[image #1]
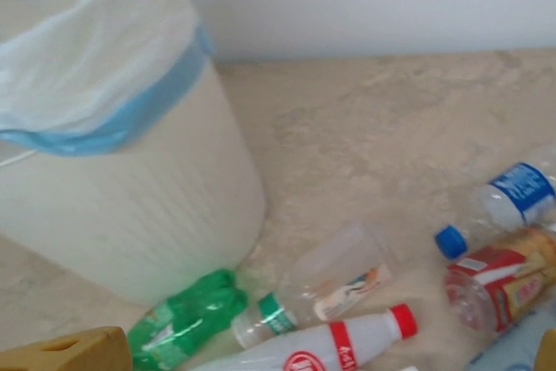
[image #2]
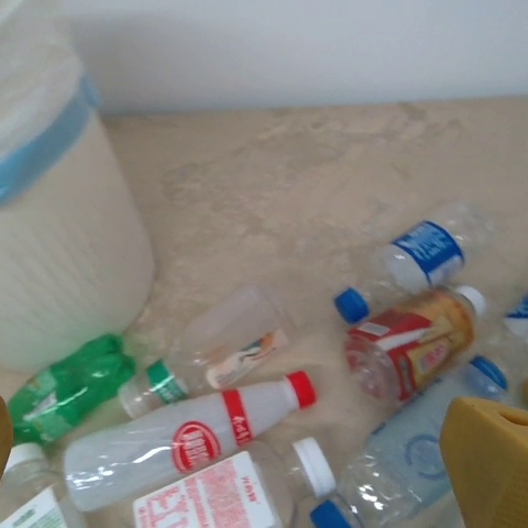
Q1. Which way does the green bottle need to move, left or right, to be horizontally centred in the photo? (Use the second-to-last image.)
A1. right

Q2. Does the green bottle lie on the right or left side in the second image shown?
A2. left

